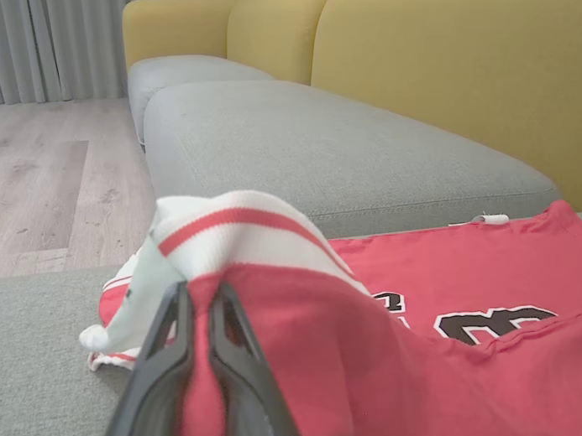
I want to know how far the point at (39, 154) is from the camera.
approximately 69.7 inches

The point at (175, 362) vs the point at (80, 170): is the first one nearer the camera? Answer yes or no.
yes

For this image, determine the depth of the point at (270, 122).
approximately 32.0 inches

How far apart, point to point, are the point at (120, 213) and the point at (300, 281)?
approximately 50.1 inches

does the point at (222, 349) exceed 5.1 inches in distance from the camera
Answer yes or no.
no

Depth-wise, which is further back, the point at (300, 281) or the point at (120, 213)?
the point at (120, 213)

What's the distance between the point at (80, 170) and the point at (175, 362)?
approximately 69.7 inches

